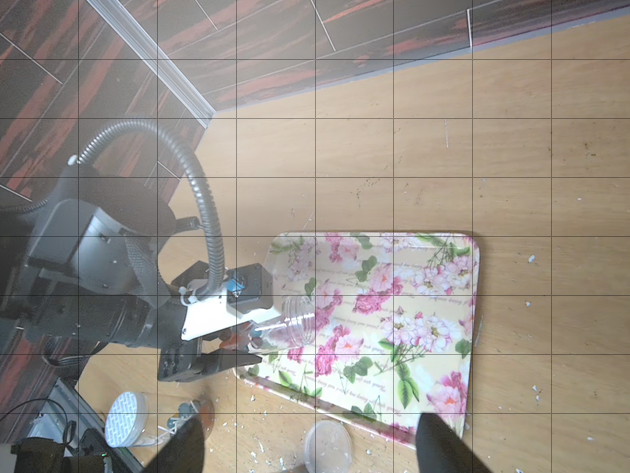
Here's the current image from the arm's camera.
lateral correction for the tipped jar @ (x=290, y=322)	left
